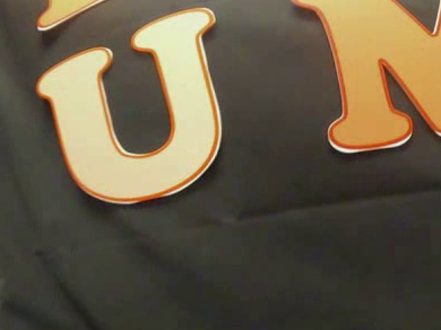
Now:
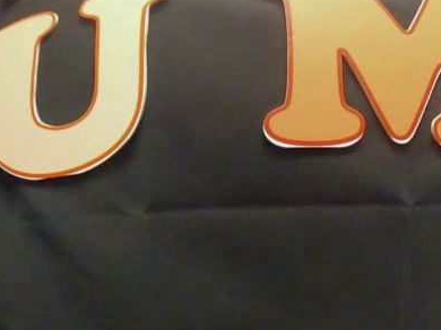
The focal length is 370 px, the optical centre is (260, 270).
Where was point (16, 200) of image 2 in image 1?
[112, 222]
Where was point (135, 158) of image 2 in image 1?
[220, 175]
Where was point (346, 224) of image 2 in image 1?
[409, 211]
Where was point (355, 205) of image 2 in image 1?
[414, 194]
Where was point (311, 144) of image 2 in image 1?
[371, 146]
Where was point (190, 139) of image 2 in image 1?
[267, 154]
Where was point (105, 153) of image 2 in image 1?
[195, 173]
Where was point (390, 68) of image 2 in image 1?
[425, 70]
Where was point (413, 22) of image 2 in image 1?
[436, 23]
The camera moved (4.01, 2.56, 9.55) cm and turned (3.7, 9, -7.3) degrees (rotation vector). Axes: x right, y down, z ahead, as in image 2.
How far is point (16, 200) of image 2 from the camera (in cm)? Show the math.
Match in image 1: (112, 222)
Lens distortion: too large to triangulate
Depth ≈ 47.9 cm
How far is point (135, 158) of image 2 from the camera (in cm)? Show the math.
Match in image 1: (220, 175)
Lens distortion: too large to triangulate
Depth ≈ 46.0 cm
